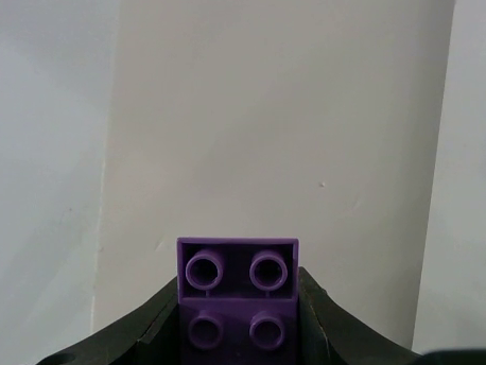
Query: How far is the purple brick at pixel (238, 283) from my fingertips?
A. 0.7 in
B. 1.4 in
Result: B. 1.4 in
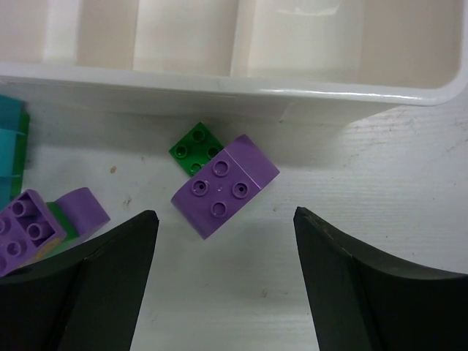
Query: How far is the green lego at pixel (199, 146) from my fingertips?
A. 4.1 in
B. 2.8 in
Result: B. 2.8 in
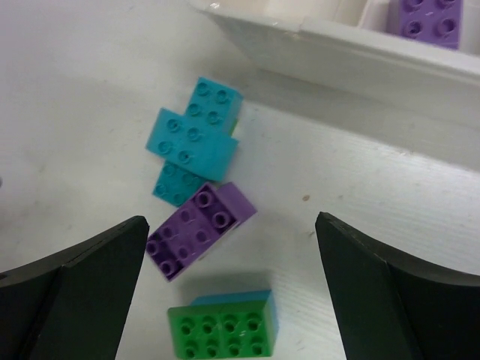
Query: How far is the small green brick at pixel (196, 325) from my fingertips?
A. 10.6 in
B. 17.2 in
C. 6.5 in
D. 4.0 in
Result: D. 4.0 in
